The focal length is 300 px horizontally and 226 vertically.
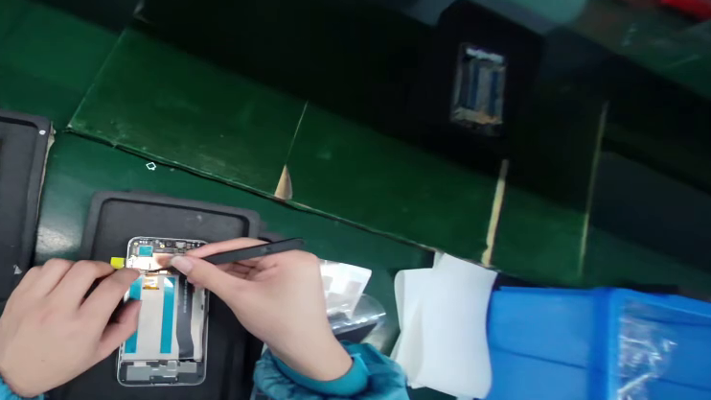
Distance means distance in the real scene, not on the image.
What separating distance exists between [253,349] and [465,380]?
33.6 centimetres

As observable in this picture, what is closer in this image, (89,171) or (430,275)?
(89,171)

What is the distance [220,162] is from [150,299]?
21.1 centimetres

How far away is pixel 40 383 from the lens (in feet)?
0.365

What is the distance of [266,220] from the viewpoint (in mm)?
379

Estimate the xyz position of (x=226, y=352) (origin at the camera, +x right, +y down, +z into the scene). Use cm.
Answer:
(-8.0, 17.1, 25.2)

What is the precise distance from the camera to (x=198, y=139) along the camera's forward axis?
0.331 meters

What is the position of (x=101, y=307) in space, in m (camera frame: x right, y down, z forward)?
(-0.127, 0.084, 0.143)

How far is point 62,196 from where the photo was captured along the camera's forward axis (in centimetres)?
22.4

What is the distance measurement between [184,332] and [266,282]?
0.330 ft

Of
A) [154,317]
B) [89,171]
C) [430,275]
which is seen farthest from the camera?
[430,275]

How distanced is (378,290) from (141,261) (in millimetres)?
325

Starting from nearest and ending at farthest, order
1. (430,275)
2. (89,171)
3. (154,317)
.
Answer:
(154,317)
(89,171)
(430,275)

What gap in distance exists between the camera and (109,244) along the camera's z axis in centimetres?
20.6

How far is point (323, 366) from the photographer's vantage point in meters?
0.218

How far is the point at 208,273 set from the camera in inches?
8.26

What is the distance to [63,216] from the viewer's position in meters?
0.220

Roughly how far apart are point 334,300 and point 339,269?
4.9 cm

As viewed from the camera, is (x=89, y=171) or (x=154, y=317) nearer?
(x=154, y=317)

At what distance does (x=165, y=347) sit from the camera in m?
0.212

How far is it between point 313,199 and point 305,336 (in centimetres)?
23.5

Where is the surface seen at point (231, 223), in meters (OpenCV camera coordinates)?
(-0.088, 0.023, 0.290)

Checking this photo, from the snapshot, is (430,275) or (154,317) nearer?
(154,317)
